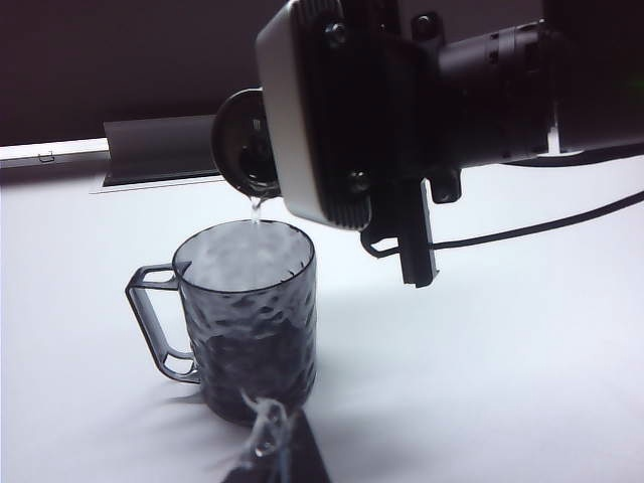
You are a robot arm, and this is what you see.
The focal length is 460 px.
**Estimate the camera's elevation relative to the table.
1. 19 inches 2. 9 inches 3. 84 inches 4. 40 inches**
2.

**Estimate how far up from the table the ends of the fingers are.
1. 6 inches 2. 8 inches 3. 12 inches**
1.

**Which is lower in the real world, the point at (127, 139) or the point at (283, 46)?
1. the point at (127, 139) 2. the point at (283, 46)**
1.

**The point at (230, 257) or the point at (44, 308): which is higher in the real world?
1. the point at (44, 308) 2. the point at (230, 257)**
2.

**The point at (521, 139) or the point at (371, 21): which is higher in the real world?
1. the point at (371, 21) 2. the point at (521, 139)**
1.

